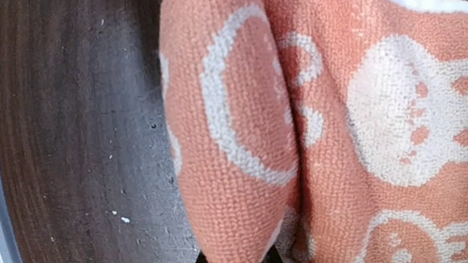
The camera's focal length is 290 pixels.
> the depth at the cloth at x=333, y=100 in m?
Its depth is about 0.08 meters.
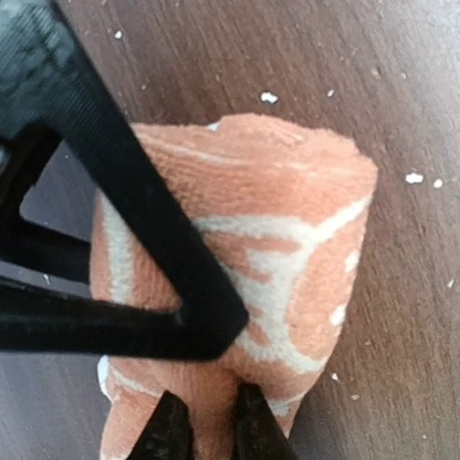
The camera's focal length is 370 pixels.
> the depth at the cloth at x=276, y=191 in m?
Its depth is about 0.07 meters.
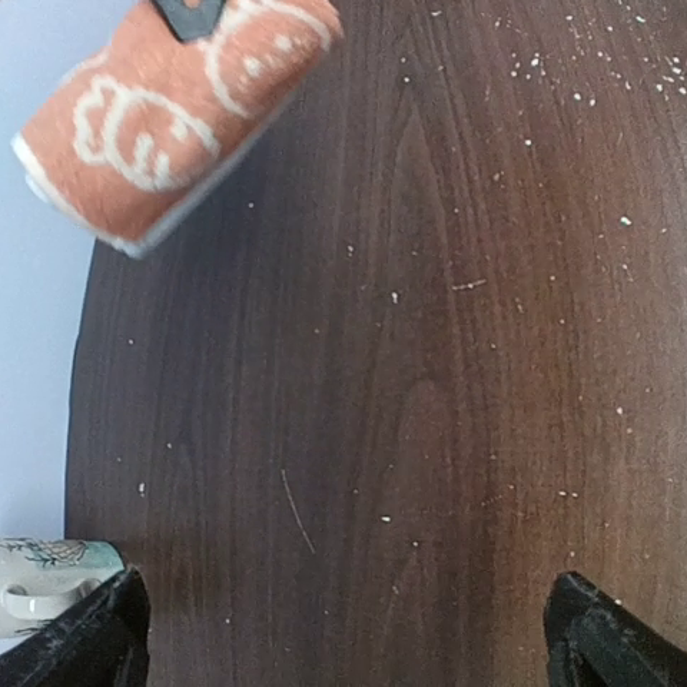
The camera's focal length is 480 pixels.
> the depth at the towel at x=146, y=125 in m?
Its depth is about 0.16 meters.
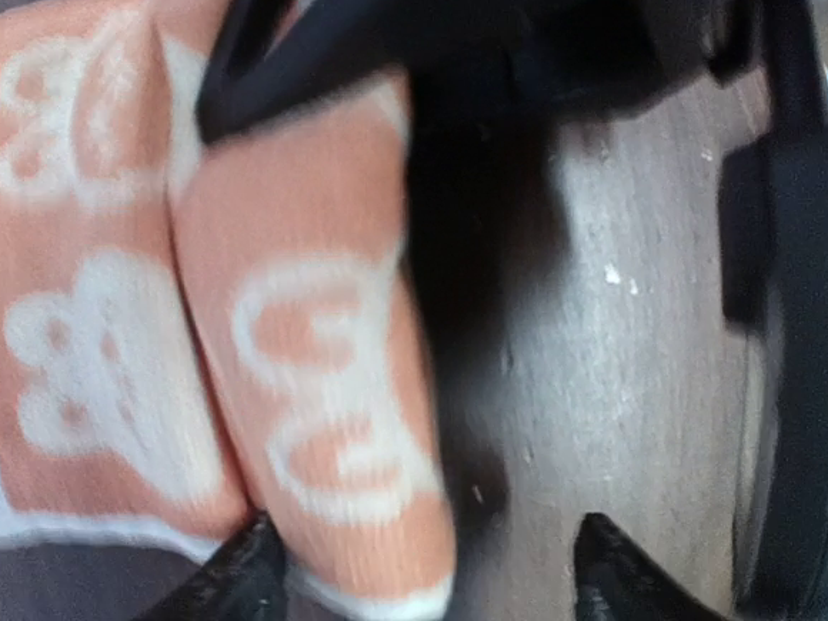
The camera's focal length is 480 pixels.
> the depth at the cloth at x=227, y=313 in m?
Its depth is about 0.07 meters.
